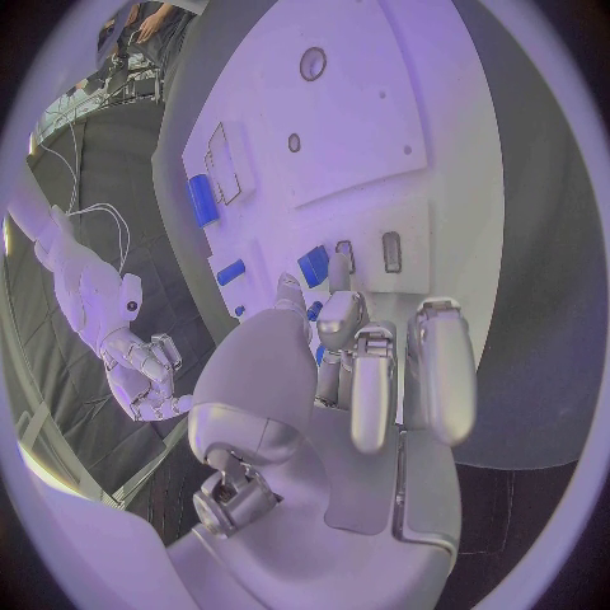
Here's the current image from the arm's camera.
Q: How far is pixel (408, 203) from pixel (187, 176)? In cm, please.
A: 35.4 centimeters.
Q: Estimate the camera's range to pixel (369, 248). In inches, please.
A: 4.8 inches.
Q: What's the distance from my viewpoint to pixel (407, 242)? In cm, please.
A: 10.2 centimeters.
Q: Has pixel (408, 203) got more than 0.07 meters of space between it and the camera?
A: Yes.
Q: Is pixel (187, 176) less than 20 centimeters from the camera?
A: No.
